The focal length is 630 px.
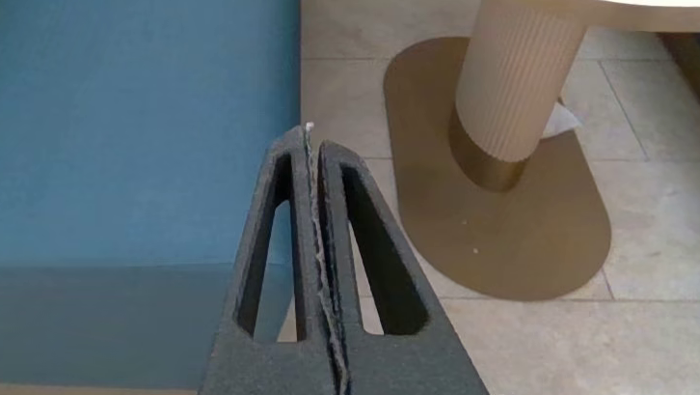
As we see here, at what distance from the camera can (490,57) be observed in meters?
1.14

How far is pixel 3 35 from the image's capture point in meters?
0.79

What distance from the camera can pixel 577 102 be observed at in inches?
59.57

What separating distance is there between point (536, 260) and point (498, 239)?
7.2cm

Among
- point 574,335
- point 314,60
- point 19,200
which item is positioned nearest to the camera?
point 19,200

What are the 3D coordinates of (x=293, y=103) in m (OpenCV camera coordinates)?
(-0.074, -0.116, 0.775)

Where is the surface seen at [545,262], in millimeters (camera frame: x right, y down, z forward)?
(339, 114, 1212)

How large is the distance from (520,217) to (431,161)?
0.671ft

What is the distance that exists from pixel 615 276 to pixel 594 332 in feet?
0.43

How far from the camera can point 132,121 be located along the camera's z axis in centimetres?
69.4

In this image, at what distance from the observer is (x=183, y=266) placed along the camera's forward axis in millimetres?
591

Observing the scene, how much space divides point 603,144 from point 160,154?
106.3 cm

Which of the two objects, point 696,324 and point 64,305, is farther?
point 696,324

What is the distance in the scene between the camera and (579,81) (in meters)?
1.57

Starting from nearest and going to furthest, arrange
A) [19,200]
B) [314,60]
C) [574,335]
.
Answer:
[19,200]
[574,335]
[314,60]

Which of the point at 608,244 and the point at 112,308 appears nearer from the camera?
the point at 112,308

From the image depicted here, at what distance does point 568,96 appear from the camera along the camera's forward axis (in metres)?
1.53

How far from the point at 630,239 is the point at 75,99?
1.02m

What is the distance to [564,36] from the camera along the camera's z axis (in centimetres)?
105.6

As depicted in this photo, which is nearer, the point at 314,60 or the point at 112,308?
the point at 112,308

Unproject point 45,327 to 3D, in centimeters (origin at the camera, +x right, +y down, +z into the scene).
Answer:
(-33.8, 14.5, 66.1)

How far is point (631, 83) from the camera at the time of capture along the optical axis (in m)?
1.57

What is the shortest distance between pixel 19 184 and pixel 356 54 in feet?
3.47
